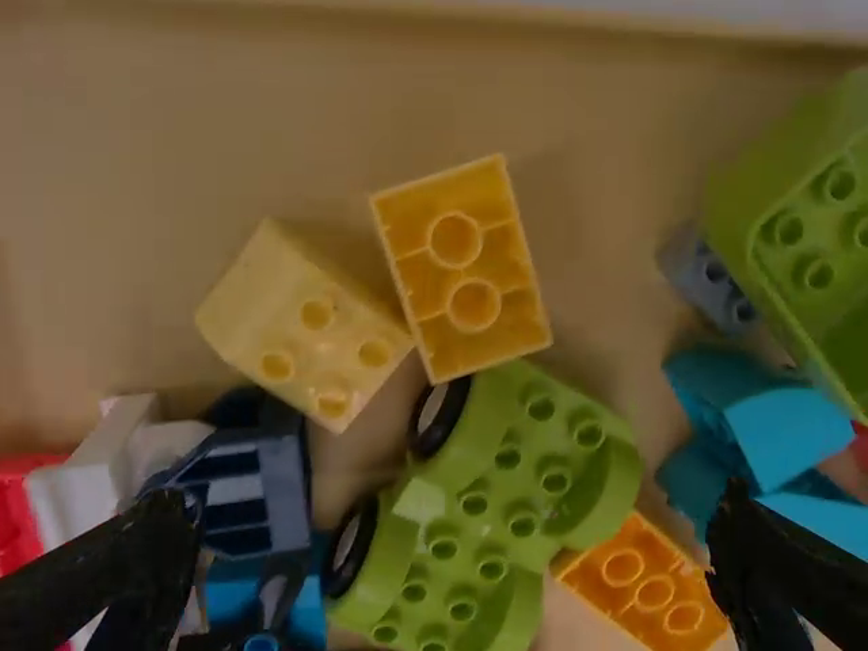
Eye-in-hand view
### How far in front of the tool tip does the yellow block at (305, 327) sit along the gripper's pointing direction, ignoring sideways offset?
I'd say 4.6 centimetres.

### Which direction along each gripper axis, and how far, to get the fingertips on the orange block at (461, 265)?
The gripper should go 0.3 centimetres right, 3.0 centimetres up and 5.3 centimetres forward.

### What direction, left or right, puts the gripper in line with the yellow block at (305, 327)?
Left, judging by the image.

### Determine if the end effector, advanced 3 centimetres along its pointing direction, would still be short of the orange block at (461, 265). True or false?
true

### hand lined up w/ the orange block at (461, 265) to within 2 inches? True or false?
true

